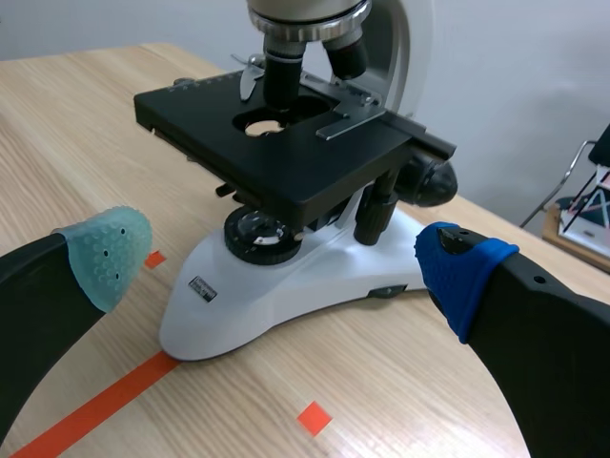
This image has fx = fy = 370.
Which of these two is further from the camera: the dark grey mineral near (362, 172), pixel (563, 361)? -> dark grey mineral not found
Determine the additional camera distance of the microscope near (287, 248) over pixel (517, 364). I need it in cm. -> 20.9 cm
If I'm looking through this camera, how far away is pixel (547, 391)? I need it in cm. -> 7.3 cm
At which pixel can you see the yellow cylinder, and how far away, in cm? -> not visible
